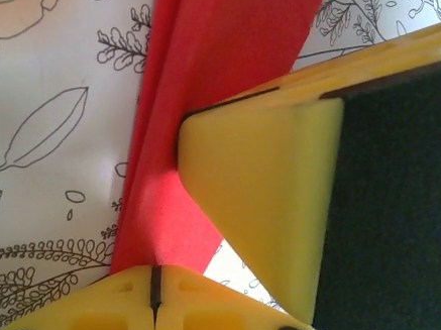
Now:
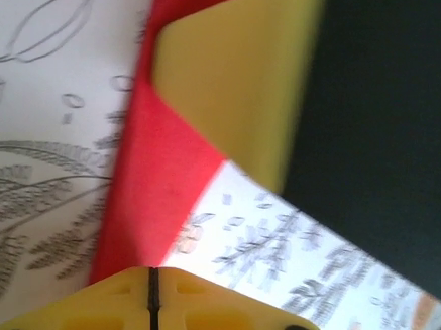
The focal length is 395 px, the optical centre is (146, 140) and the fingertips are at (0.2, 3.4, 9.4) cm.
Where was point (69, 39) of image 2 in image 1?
[65, 138]
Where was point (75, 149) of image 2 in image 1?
[80, 243]
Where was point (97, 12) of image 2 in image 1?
[93, 106]
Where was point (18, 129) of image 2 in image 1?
[19, 234]
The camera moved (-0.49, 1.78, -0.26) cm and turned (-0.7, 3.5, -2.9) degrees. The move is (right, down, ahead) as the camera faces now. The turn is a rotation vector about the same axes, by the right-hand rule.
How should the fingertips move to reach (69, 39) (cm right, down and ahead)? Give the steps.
Match in image 1: (65, 138)
Lens distortion: small
Corrected for the turn = (65, 138) rotated by (0.7, -3.5, 2.9) degrees = (40, 128)
Disparity in y = 128 - 39 = 89 px
Pixels from centre = 128 - 140 = -12 px
Depth = (focal length * move down - pixels from centre * move ahead) / disparity = (395 * 1.78 - (-12) * (-0.26)) / 89 = (703.1 - 3.12) / 89 = 699.98 / 89 = 7.9 cm
Right of the camera = (x - centre x) * depth / focal length = (69 - 146) * 7.9 / 395 = -1.5 cm
Down from the camera = (y - centre y) * depth / focal length = (39 - 140) * 7.9 / 395 = -2.0 cm
From the fingertips = (right, down, depth) - fingertips = (-1.5, -2.0, 7.9) - (0.2, 3.4, 9.4) = (-1.7, -5.4, -1.5) cm
Would closing now pinch that exact spot? no
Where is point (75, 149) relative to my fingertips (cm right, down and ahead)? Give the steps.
Match in image 1: (80, 243)
Lens distortion: small
Corrected for the turn = (80, 243) rotated by (0.7, -3.5, 2.9) degrees = (50, 235)
Disparity in y = 235 - 149 = 86 px
Pixels from centre = 235 - 140 = 95 px
Depth = (focal length * move down - pixels from centre * move ahead) / disparity = (395 * 1.78 - 95 * (-0.26)) / 86 = (703.1 - (-24.7)) / 86 = 727.8 / 86 = 8.5 cm
Right of the camera = (x - centre x) * depth / focal length = (75 - 146) * 8.5 / 395 = -1.5 cm
Down from the camera = (y - centre y) * depth / focal length = (149 - 140) * 8.5 / 395 = 0.2 cm
From the fingertips = (right, down, depth) - fingertips = (-1.5, 0.2, 8.5) - (0.2, 3.4, 9.4) = (-1.7, -3.2, -0.9) cm
Would closing now pinch that exact spot? no
